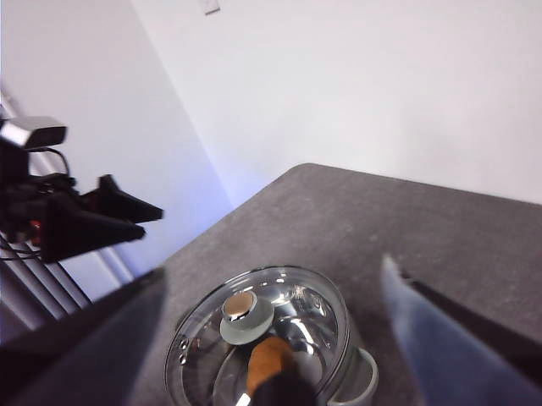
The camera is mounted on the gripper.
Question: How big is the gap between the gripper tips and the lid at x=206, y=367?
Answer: 8.0 cm

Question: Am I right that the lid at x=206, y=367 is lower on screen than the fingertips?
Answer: yes

